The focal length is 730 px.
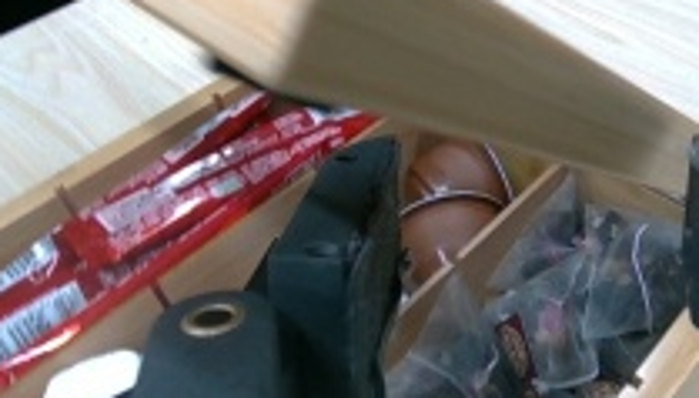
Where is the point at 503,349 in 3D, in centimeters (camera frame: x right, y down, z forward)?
(4.8, 4.7, 22.5)

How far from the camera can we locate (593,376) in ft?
0.741

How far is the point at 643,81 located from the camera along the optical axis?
388 millimetres

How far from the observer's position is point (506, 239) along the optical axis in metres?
0.249

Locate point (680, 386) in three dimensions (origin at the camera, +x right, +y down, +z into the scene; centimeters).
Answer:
(9.1, 5.2, 19.1)

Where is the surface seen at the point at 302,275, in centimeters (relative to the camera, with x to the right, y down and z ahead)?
(-0.4, 0.7, 6.9)

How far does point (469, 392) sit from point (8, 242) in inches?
7.05

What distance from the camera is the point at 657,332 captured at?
0.747ft

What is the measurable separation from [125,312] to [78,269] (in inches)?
1.04

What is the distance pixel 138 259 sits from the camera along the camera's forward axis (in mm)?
262

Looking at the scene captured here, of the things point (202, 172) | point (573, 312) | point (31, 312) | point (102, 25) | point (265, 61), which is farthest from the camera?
point (102, 25)

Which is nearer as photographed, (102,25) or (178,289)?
(178,289)

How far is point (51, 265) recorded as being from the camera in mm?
277

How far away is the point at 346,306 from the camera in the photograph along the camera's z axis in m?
0.069

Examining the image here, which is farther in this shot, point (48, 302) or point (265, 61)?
point (48, 302)

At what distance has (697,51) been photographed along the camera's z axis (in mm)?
398

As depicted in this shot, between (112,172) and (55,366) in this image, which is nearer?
(55,366)

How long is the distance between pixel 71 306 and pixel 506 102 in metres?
0.224

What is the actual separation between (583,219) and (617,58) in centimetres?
18.7

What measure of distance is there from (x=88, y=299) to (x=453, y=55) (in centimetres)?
22.6

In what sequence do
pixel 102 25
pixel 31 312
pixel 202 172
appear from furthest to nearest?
pixel 102 25 > pixel 202 172 > pixel 31 312

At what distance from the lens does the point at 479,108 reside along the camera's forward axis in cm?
6.4
